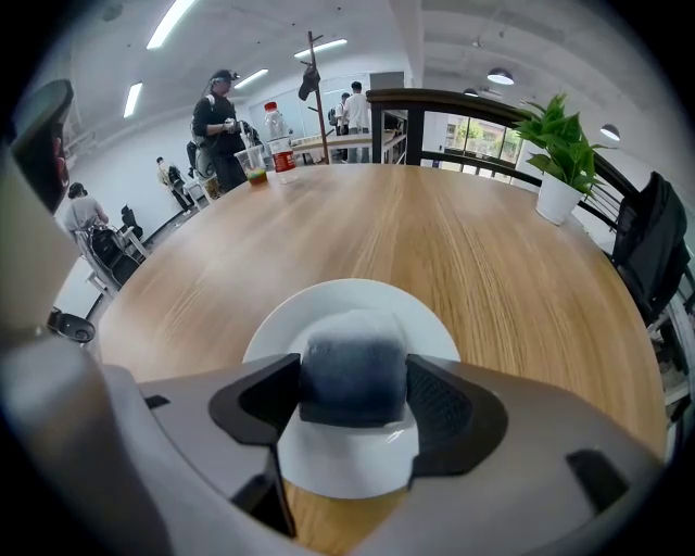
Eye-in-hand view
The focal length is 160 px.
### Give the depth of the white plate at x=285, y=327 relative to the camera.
12 cm

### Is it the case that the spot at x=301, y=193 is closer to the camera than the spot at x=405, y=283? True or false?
false

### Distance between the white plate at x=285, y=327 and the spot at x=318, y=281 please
6 cm

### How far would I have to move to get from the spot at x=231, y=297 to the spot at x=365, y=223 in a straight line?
20 cm

